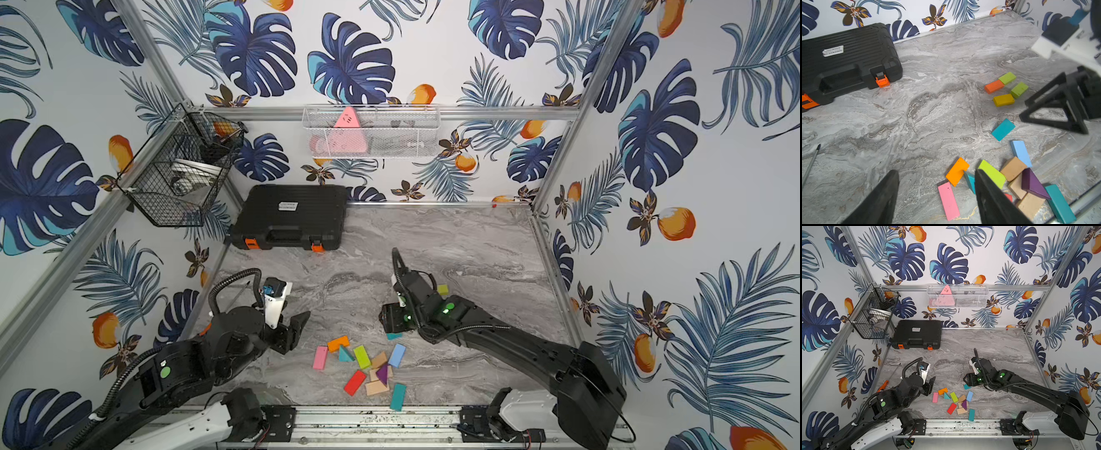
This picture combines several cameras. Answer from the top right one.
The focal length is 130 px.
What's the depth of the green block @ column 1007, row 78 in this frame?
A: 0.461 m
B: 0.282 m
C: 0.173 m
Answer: A
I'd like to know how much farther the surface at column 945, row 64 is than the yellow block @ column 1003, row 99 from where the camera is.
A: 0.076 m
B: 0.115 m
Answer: A
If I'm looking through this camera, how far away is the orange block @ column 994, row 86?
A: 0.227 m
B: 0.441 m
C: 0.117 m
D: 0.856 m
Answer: B
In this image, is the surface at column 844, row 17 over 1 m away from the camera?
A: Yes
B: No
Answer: B
